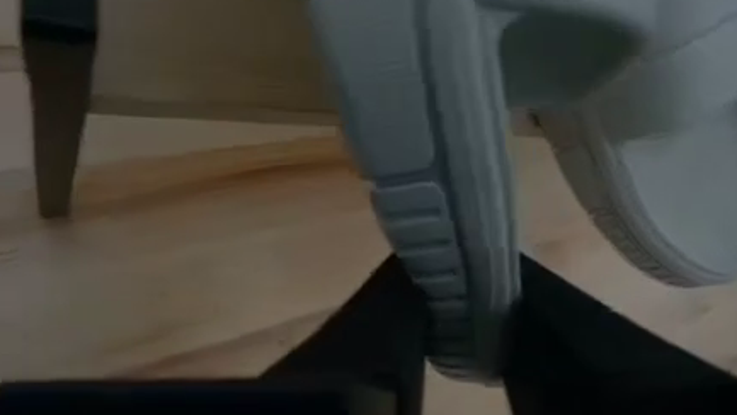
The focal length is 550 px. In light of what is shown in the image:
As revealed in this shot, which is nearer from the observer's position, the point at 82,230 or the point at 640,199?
the point at 640,199

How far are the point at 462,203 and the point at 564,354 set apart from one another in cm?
2.3

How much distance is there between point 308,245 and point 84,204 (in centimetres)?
10.7

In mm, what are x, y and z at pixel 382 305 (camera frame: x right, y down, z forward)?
(2, 14, 78)

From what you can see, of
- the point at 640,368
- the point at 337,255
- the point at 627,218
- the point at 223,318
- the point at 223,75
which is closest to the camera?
the point at 640,368

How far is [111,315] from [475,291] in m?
0.22

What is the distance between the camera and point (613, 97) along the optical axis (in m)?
0.14

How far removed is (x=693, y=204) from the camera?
0.17m

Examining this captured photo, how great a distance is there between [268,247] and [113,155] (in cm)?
8.5

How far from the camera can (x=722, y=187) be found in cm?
17.9

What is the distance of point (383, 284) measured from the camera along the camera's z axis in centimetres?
8.5

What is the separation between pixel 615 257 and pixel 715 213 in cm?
25.2

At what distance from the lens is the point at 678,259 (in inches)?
6.32

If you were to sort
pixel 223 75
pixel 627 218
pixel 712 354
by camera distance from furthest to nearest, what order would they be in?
1. pixel 712 354
2. pixel 627 218
3. pixel 223 75

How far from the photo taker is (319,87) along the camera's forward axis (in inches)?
5.74

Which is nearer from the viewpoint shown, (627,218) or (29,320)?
(627,218)

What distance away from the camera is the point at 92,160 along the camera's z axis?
0.847ft

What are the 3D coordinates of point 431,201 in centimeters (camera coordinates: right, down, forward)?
(0.9, -0.1, 7.5)

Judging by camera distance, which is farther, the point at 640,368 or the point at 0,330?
the point at 0,330

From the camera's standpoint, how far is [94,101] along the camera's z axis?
0.12 metres

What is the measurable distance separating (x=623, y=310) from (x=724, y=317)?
134 millimetres

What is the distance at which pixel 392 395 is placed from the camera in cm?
6.1

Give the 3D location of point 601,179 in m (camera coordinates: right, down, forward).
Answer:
(0.067, -0.008, 0.153)
